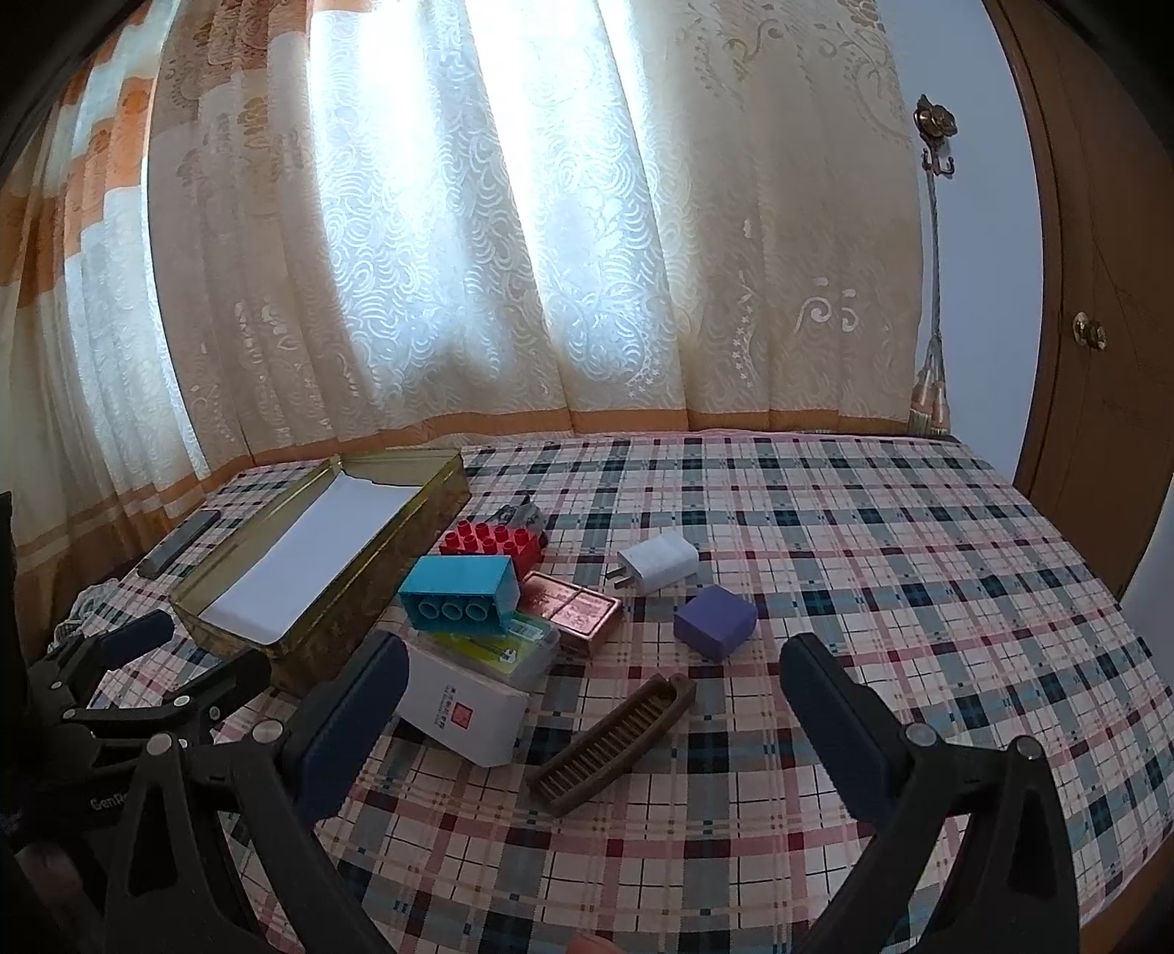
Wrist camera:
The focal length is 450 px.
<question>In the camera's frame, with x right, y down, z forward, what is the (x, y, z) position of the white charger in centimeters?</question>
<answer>(4.5, 3.9, 30.6)</answer>
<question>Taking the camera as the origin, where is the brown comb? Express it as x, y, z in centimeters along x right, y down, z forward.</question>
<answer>(0.4, 12.0, 19.5)</answer>
